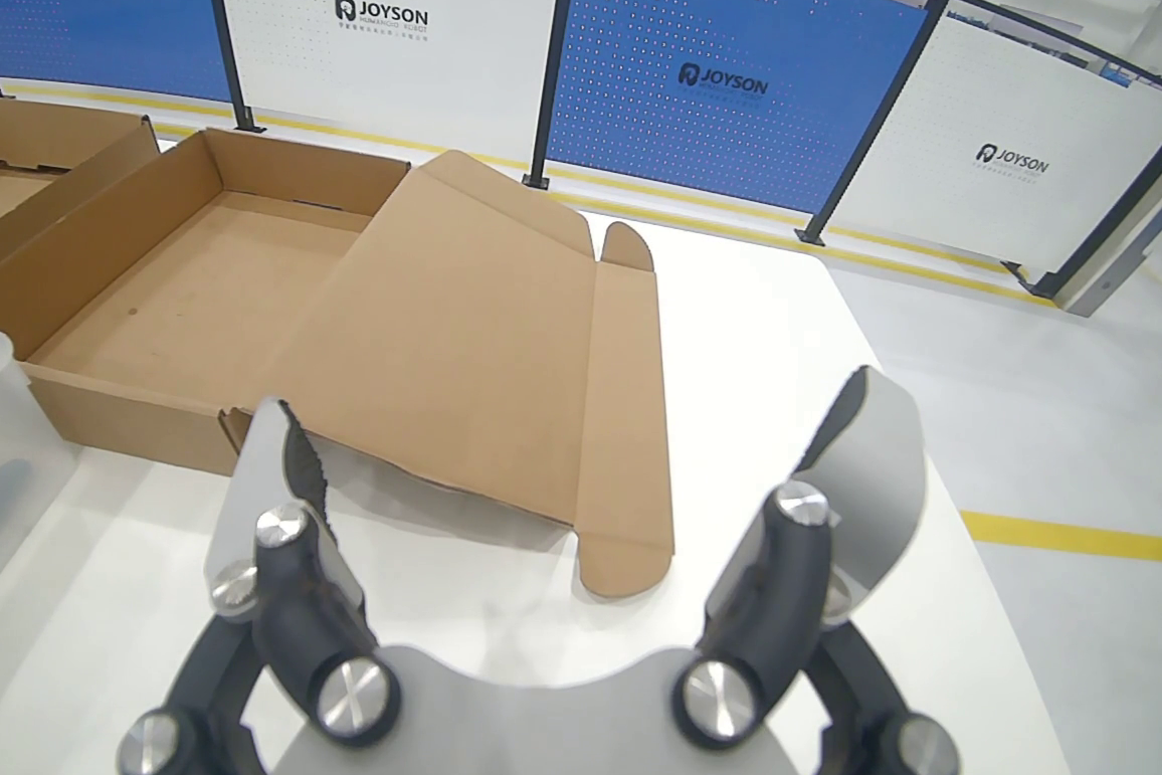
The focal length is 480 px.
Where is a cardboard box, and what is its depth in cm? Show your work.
Pixel: (441, 323)
Endpoints: (44, 232), (664, 413)
Size in pixels = sqrt((664 - 44)^2 + (413 - 232)^2) = 646 px
True size ≈ 48.6 cm
Depth = focal length * true size / size in pixels = 480 * 48.6 / 646 = 36.1 cm
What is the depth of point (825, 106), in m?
2.10
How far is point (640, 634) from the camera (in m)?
0.27
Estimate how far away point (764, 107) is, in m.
2.14
